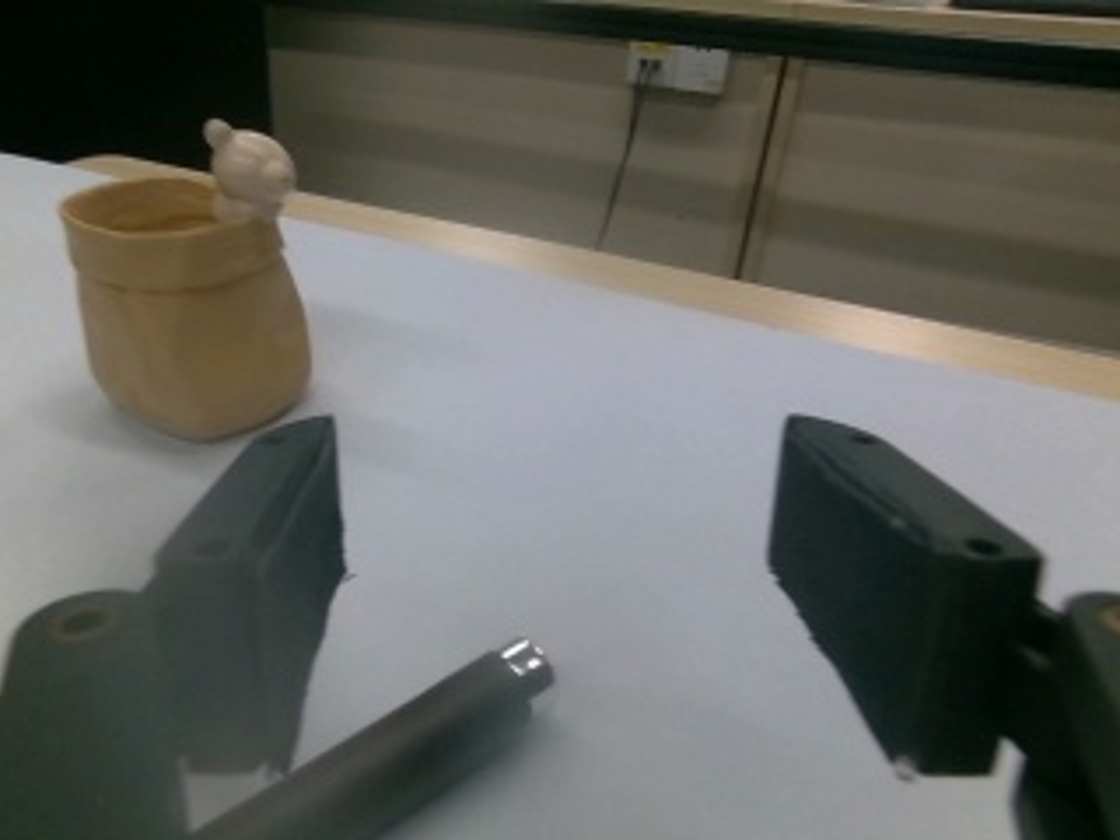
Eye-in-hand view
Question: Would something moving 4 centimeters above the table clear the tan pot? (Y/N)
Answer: N

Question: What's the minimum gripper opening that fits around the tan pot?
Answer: 7.5 centimeters

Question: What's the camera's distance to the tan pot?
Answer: 25.6 centimeters

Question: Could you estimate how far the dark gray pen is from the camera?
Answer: 15.8 centimeters

